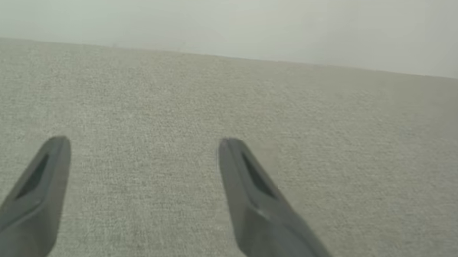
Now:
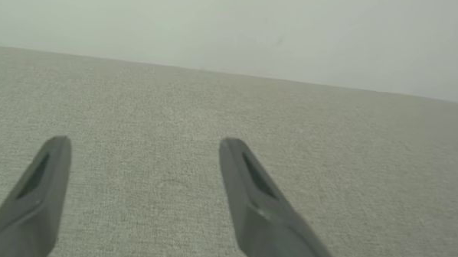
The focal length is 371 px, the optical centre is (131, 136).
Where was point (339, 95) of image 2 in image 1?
[266, 73]
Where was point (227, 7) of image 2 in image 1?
out of view
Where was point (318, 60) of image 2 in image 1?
[243, 29]
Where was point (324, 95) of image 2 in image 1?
[249, 74]
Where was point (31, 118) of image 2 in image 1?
out of view
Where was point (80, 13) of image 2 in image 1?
out of view
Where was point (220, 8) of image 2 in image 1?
out of view
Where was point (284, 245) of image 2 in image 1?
on the gripper
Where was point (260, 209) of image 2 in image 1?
on the gripper
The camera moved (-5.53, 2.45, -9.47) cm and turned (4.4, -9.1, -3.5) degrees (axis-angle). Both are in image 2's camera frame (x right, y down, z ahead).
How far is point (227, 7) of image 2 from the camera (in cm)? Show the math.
Match in image 1: out of view, so can't triangulate
Estimated depth ~ 61.2 cm
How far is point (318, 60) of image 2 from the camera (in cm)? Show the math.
Match in image 1: (243, 29)
Lens distortion: small
Corrected for the turn = (243, 29) rotated by (-4.4, 9.1, 3.5) degrees = (314, 63)
Parallax in x = 314 - 318 = -4 px, too small to triangulate
Estimated depth ~ 65.7 cm
